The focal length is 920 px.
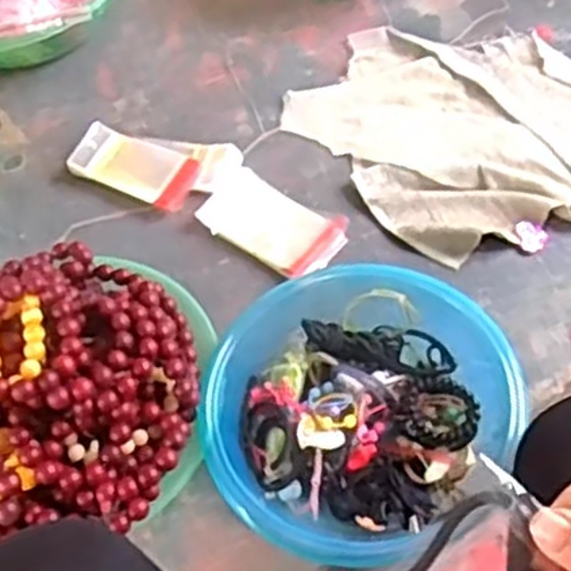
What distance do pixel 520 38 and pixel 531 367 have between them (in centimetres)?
39.2

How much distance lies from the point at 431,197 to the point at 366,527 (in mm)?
315

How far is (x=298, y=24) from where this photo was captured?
1.001m

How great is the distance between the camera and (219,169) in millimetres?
865

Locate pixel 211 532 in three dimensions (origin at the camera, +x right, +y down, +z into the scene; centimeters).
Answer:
(-5.4, 18.2, 69.1)

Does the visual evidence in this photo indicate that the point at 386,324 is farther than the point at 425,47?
No

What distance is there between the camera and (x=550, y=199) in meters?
0.807

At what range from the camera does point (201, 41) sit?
0.996m

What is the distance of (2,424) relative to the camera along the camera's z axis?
620 millimetres

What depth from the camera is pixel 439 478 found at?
680mm

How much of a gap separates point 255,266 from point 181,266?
0.221 ft

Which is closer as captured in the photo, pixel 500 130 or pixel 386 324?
pixel 386 324

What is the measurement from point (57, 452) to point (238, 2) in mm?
604

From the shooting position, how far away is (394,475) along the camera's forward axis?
26.70 inches

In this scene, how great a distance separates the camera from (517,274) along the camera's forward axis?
2.582ft

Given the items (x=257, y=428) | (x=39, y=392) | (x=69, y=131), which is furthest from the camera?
(x=69, y=131)

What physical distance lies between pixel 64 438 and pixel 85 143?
35.8cm

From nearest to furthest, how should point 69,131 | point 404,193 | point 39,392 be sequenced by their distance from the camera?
point 39,392 < point 404,193 < point 69,131

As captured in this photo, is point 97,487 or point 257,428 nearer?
point 97,487

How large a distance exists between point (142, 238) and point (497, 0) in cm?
47.6

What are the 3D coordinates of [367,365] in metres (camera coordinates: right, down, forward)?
(0.064, 0.062, 0.714)

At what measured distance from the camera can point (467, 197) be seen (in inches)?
32.75

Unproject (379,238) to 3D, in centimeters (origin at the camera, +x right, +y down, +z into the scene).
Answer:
(8.4, -4.2, 81.4)
